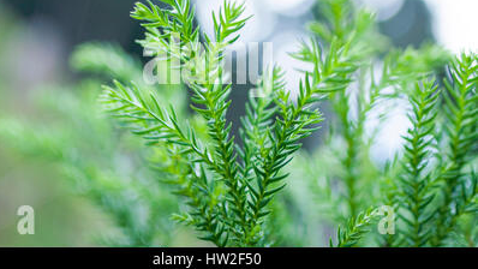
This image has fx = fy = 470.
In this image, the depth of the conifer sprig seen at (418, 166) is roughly 23.3 centimeters.
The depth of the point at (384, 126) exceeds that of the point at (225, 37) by 9.9 centimeters.
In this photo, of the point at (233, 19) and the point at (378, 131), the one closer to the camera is the point at (233, 19).
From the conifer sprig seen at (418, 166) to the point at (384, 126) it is 7.3 centimeters.
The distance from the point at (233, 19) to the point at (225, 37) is 0.9 centimeters.
